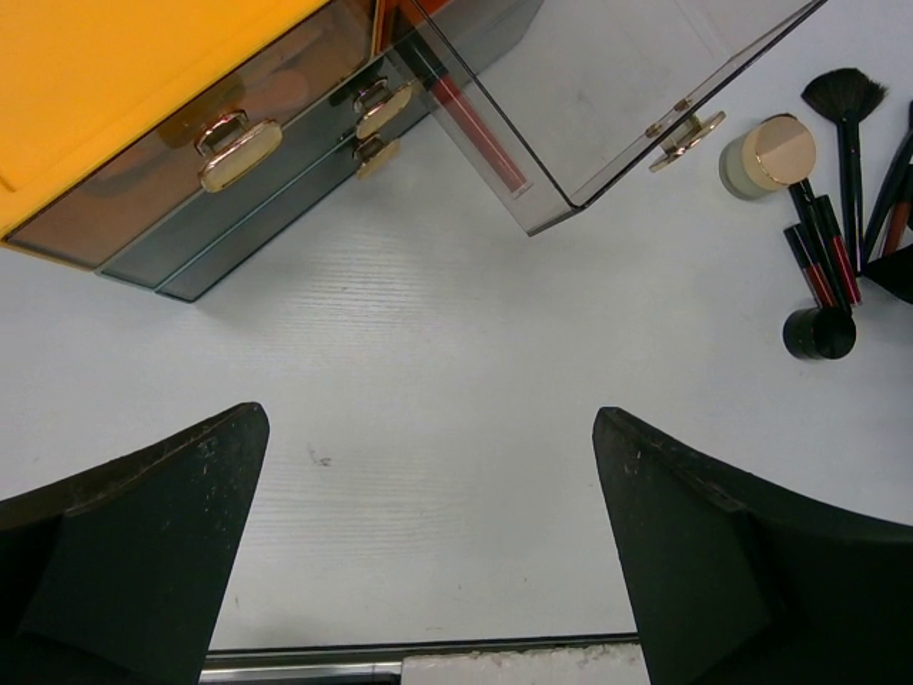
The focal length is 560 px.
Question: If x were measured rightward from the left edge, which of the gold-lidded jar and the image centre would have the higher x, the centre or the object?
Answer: The object.

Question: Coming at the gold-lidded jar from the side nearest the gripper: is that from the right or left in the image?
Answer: Left.

